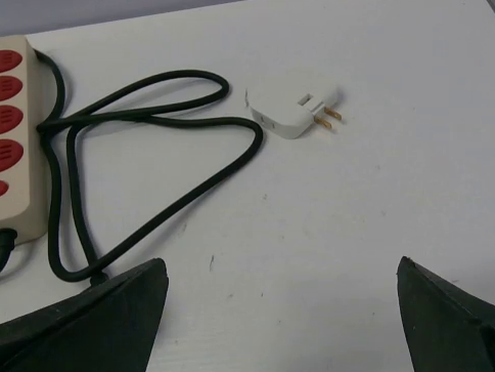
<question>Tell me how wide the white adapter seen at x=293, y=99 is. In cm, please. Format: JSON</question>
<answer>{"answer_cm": 7.2}</answer>
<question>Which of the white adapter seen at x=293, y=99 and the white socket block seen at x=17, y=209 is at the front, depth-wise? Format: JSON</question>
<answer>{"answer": "white socket block"}</answer>
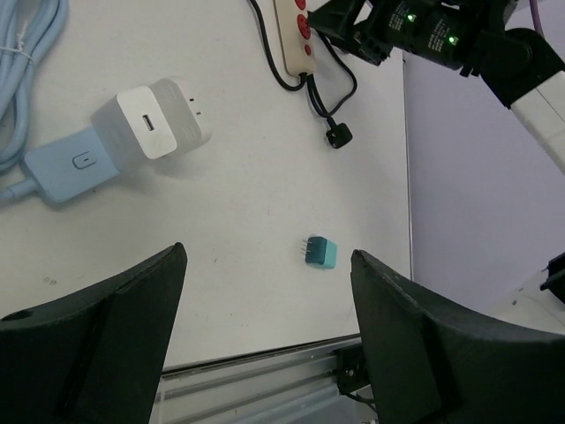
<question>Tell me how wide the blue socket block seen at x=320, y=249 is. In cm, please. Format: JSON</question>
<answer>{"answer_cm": 4.7}</answer>
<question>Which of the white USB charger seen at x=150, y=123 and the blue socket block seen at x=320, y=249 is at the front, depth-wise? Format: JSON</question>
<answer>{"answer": "white USB charger"}</answer>
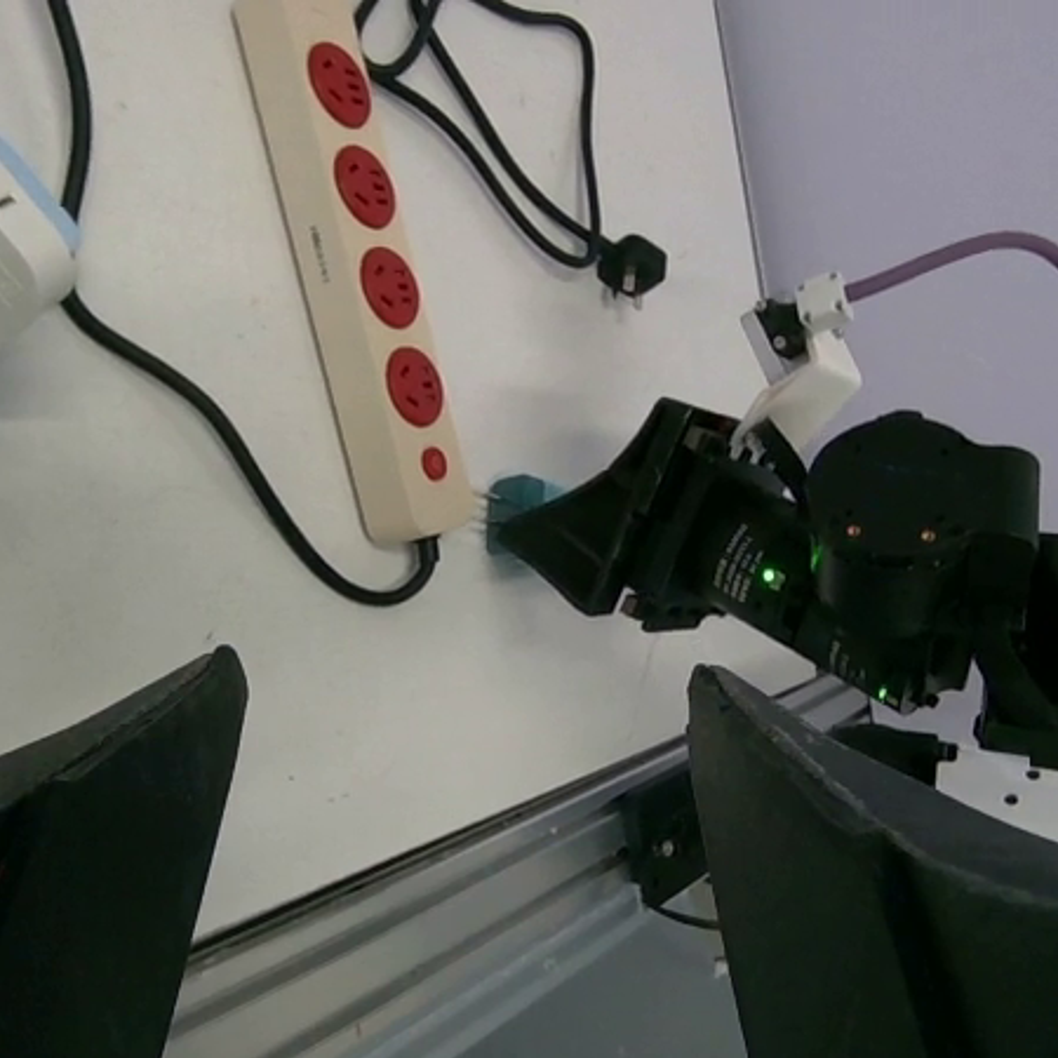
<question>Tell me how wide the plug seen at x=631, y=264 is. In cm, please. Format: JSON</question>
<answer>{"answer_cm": 4.1}</answer>
